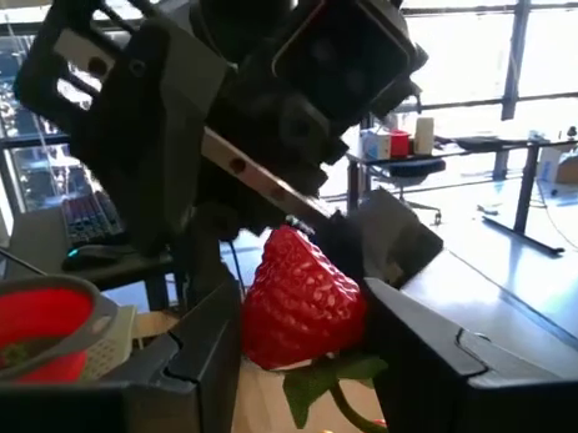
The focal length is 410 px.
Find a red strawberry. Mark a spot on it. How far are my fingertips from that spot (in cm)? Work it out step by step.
Where the fingertips would meet: at (306, 293), depth ~ 10.9 cm
Red strawberry: at (305, 303), depth ~ 9.0 cm
Ahead = object depth - fingertip depth = 9.0 - 10.9 = -1.9 cm
Right of the fingertips ~ -0.2 cm
Down from the fingertips ~ -0.1 cm
Distance = sqrt(ahead**2 + right**2 + down**2) = sqrt((-1.9)**2 + (-0.2)**2 + (-0.1)**2) = 1.9 cm
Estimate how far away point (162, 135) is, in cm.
11.5
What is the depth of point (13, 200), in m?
3.336
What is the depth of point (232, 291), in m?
0.095
